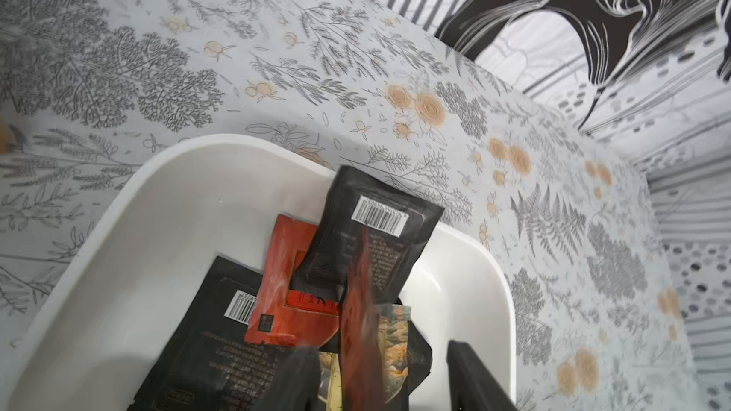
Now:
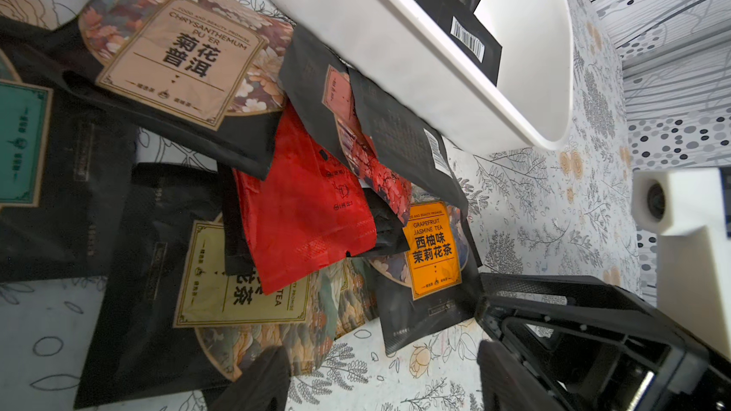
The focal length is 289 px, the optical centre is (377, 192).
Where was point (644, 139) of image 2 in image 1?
[695, 267]
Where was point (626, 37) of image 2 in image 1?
[645, 154]
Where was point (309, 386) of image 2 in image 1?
out of view
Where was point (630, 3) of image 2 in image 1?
[637, 130]
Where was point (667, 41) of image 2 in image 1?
[698, 154]
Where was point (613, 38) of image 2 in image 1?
[628, 158]
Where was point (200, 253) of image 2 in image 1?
out of view
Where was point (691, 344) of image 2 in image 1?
out of view
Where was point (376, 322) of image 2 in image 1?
out of view
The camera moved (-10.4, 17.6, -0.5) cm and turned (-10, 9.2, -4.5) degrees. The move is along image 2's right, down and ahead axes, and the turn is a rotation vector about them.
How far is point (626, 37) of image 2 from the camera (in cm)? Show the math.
Same point in image 1: (645, 154)
Lens distortion: small, but non-square pixels can throw off triangulation
Estimated depth ≈ 60.7 cm
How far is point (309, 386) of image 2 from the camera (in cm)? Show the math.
Same point in image 1: out of view, so can't triangulate
Estimated depth ≈ 14.0 cm
